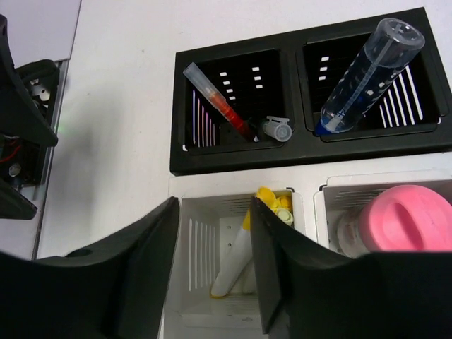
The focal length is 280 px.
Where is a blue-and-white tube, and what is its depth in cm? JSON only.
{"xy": [367, 74], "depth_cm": 19.4}
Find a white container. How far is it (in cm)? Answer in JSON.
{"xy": [308, 206], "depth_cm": 17.0}
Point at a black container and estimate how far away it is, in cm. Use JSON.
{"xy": [293, 159], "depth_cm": 18.1}
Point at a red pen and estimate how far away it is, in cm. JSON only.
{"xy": [219, 102], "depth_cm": 23.0}
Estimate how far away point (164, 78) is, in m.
0.39
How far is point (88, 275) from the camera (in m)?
0.05
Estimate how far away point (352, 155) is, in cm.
17.4
